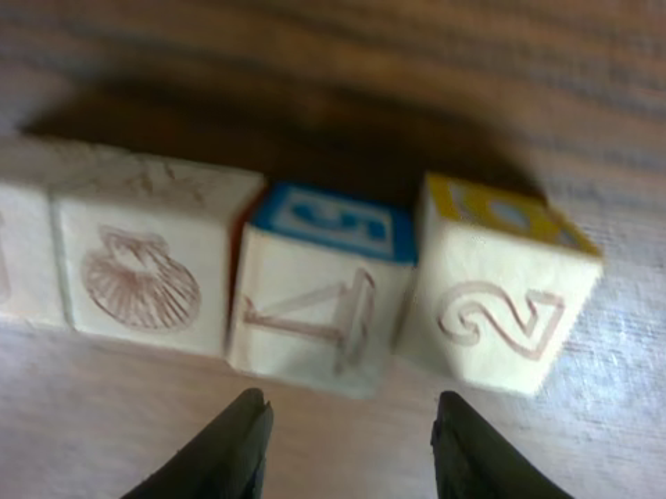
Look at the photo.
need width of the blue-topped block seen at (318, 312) 1.1 inches
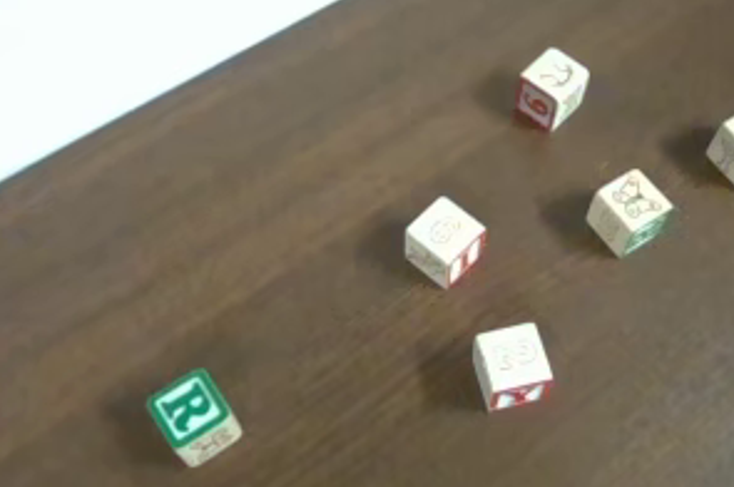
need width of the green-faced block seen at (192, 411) 1.2 inches
